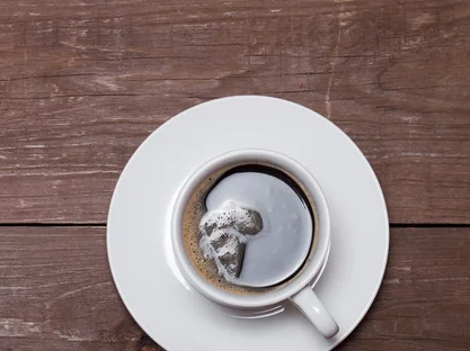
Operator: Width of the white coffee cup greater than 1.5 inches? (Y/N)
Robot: Y
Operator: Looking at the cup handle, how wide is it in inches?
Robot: It measures about 0.4 inches.
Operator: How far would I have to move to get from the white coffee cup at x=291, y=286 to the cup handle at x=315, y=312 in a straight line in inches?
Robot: My estimate is 0.7 inches.
